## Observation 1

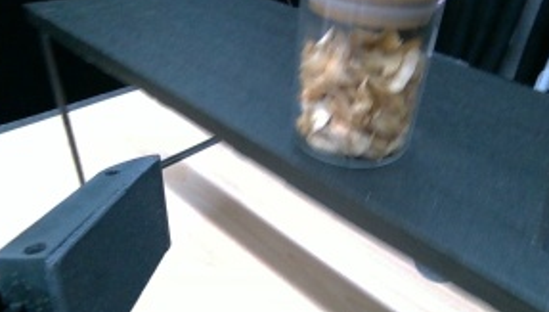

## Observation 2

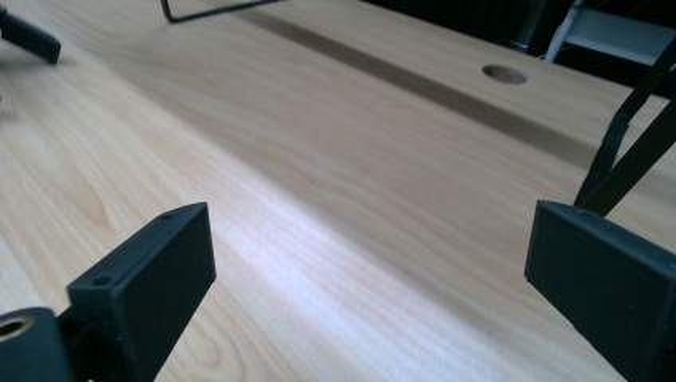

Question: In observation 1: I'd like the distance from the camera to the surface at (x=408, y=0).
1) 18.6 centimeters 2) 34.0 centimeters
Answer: 1)

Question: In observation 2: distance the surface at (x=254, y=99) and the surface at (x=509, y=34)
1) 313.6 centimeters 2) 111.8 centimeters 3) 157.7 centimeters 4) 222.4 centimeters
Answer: 4)

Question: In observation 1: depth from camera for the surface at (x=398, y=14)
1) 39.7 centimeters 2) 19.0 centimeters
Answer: 2)

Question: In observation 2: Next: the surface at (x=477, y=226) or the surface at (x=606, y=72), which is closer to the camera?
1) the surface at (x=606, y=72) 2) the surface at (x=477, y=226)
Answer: 2)

